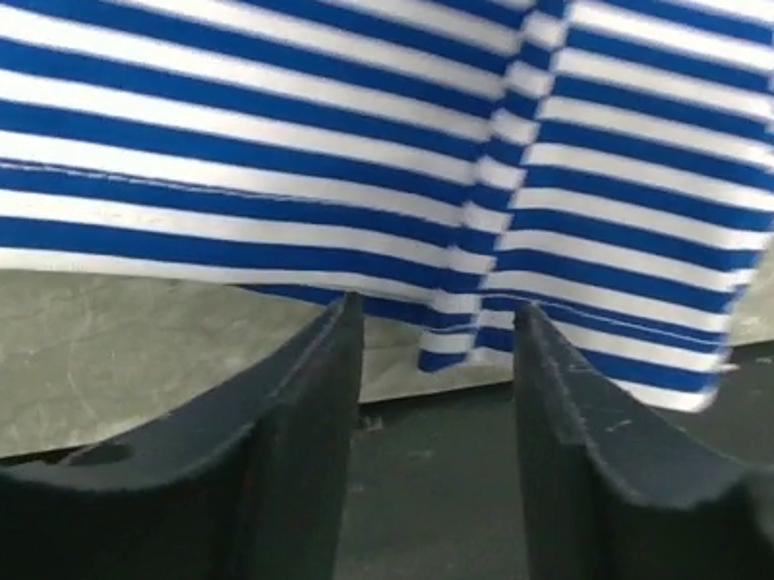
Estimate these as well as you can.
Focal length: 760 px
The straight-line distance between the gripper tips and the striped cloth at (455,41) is 5.7 centimetres.
